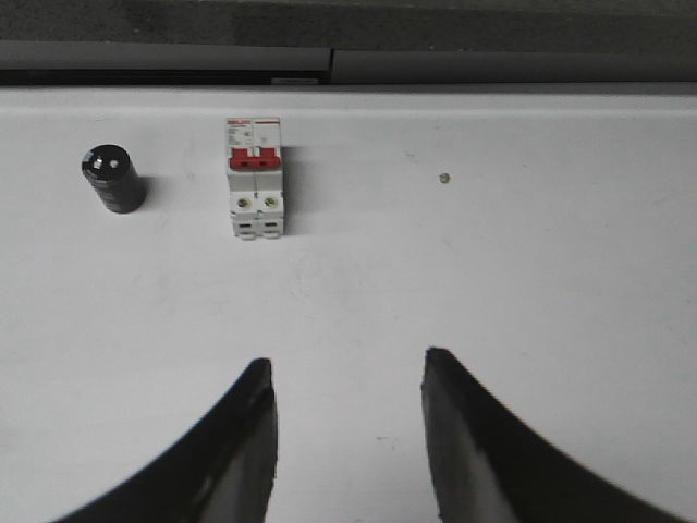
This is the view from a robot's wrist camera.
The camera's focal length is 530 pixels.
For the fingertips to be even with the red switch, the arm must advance 9in.
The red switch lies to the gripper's left.
